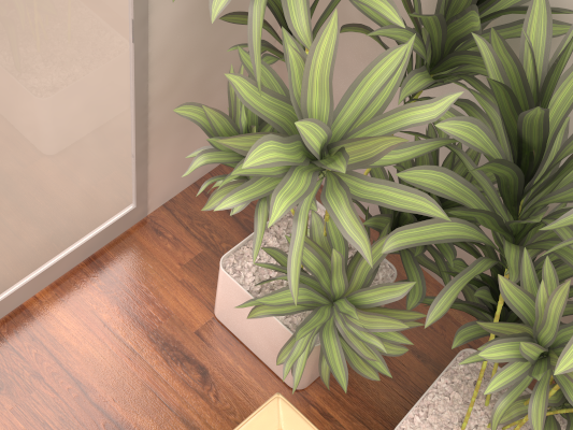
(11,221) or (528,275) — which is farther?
(11,221)

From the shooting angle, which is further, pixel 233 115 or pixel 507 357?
pixel 233 115

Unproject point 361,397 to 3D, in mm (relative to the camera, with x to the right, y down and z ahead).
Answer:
(247, 598, 3093)

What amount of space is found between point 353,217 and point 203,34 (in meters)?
1.19

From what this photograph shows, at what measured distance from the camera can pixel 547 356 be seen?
6.24ft

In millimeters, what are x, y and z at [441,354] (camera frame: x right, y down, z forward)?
(526, 475, 3228)

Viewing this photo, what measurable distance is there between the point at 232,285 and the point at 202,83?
2.21 feet

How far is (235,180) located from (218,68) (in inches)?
30.0

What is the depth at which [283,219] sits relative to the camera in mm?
3129

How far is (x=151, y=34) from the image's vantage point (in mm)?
2729

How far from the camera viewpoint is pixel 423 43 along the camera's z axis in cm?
242

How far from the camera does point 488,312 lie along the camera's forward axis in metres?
2.63

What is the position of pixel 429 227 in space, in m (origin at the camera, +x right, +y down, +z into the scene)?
(0.34, 0.03, 2.27)

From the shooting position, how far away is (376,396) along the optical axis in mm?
3103

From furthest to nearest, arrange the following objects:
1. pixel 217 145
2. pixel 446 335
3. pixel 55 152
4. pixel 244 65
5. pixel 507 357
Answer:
pixel 446 335 > pixel 55 152 > pixel 217 145 > pixel 244 65 > pixel 507 357

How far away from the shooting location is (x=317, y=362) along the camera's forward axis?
9.72 feet

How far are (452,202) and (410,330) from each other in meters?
0.77

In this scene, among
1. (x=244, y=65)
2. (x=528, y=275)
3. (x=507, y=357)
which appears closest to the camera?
(x=507, y=357)

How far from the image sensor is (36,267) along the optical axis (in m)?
3.04

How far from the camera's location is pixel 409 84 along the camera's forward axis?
2.29m

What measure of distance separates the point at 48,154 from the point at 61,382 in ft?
2.51

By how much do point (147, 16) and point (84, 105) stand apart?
31cm

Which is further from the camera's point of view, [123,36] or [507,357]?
[123,36]
